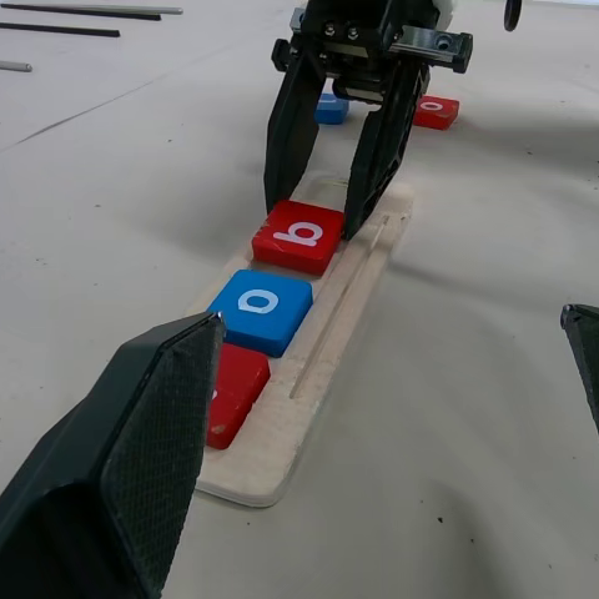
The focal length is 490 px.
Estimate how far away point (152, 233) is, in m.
0.22
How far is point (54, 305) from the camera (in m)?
0.18
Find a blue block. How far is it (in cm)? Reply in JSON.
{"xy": [262, 306], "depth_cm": 17.2}
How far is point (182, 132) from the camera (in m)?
0.30
